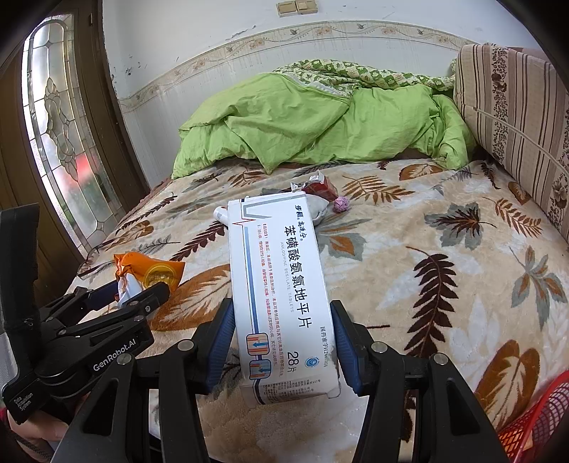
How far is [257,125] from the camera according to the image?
0.574 m

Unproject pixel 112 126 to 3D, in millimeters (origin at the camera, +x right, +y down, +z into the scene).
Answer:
(-900, -639, 772)

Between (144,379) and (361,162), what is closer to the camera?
(144,379)

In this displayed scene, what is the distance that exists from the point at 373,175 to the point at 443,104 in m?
0.422

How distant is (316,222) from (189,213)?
1.009 feet

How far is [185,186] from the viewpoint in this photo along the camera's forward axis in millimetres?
696

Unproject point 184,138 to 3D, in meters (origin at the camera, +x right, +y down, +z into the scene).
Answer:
(-0.408, -0.454, 0.780)

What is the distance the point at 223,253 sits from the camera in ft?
1.158

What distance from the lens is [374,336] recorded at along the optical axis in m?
0.184

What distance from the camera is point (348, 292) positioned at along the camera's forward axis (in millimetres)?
238

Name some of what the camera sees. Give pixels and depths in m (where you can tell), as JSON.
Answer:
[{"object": "white medicine box", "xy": [285, 296], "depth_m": 0.111}, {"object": "red mesh basket", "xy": [541, 424]}]

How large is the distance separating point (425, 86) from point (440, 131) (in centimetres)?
19.0

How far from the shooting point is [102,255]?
44.8 centimetres

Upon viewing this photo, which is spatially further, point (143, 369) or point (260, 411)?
point (260, 411)

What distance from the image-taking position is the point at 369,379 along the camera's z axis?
0.202 feet

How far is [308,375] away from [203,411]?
0.143 m

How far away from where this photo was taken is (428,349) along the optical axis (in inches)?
6.05
